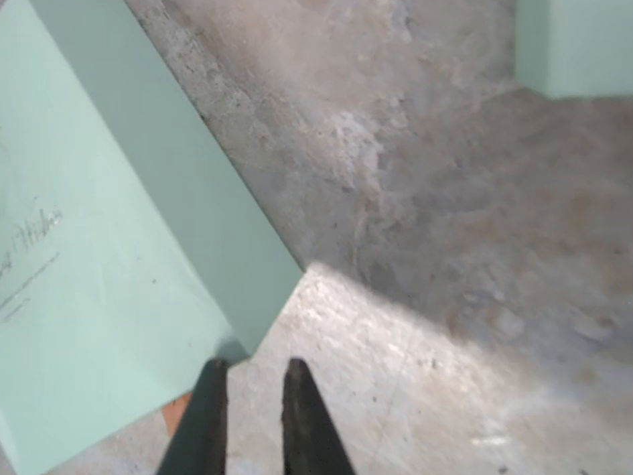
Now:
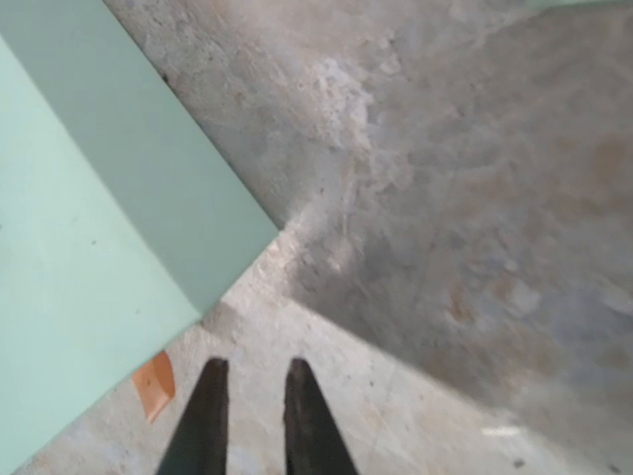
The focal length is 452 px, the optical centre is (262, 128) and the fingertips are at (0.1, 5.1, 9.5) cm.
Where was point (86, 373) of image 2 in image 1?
[123, 395]
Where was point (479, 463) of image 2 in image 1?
[469, 470]
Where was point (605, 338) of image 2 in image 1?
[576, 359]
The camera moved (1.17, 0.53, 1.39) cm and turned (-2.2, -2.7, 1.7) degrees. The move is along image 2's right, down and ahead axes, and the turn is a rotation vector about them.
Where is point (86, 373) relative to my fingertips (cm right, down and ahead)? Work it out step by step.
In image 1: (123, 395)
Lens distortion: small
Without the rotation = (123, 395) rotated by (2.2, 2.7, -1.7) degrees = (156, 372)
Shift in x = 156 − 86 = 70 px
Pixels from centre = 156 − 262 = -106 px
Depth = (focal length × move right − pixels from centre × move ahead) ÷ shift = (452 × 1.17 − (-106) × 1.39) ÷ 70 = (528.84 − (-147.34)) ÷ 70 = 676.18 ÷ 70 = 9.7 cm
Right of the camera ≈ -3.8 cm
Down from the camera ≈ 4.9 cm
Offset = (right, down, depth) − fingertips = (-3.8, 4.9, 9.7) − (0.1, 5.1, 9.5) = (-3.9, -0.2, 0.2) cm
If I closed now, would that point be between the fingertips? maybe
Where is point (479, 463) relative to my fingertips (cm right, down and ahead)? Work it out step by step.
In image 1: (469, 470)
Lens distortion: small
Without the rotation = (469, 470) rotated by (2.2, 2.7, -1.7) degrees = (499, 444)
Shift in x = 499 − 479 = 20 px
Pixels from centre = 499 − 262 = 237 px
Depth = (focal length × move right − pixels from centre × move ahead) ÷ shift = (452 × 1.17 − 237 × 1.39) ÷ 20 = (528.84 − 329.43) ÷ 20 = 199.41 ÷ 20 = 10.0 cm
Right of the camera ≈ 4.9 cm
Down from the camera ≈ 6.9 cm
Offset = (right, down, depth) − fingertips = (4.9, 6.9, 10.0) − (0.1, 5.1, 9.5) = (4.8, 1.8, 0.5) cm
If I closed now, would that point be between the fingertips? no
